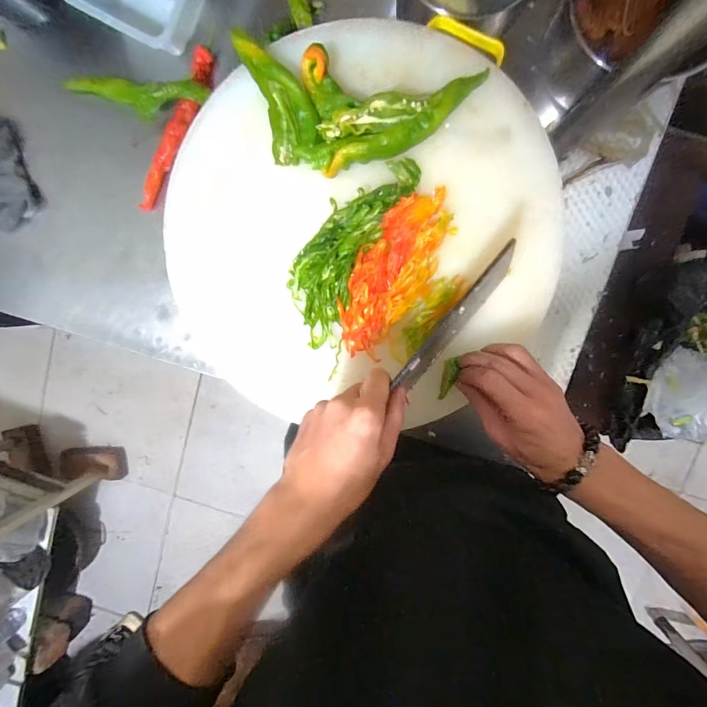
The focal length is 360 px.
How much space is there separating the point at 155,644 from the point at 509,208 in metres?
0.458

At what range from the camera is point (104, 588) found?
1.486 meters

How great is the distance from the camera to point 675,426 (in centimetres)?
67.5

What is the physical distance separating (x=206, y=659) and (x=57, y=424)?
5.226 ft

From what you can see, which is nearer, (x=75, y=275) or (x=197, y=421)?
(x=75, y=275)

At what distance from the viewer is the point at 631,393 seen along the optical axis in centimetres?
63.3

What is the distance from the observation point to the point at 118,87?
475 mm

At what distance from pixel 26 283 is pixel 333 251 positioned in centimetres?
48.7

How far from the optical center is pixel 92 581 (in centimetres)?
146.2

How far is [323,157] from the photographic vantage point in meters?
0.355

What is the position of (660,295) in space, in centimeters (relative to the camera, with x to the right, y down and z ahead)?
(50.1, -9.5, 58.3)

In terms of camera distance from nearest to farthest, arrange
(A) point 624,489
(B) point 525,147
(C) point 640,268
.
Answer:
(A) point 624,489
(B) point 525,147
(C) point 640,268

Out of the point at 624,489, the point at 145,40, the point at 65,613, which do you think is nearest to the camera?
the point at 624,489

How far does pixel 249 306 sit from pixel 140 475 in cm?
136.4

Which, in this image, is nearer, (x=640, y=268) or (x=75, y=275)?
(x=75, y=275)

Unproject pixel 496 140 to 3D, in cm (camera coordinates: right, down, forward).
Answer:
(14.3, -21.3, 35.7)

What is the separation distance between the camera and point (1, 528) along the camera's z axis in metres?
1.022

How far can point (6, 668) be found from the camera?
1179 millimetres

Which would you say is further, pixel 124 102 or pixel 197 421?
pixel 197 421

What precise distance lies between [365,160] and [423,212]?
0.254 ft

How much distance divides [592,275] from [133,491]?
1.719m

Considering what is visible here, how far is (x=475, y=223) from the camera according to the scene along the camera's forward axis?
0.364m

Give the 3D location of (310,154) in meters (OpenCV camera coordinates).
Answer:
(-0.043, -0.198, 0.355)
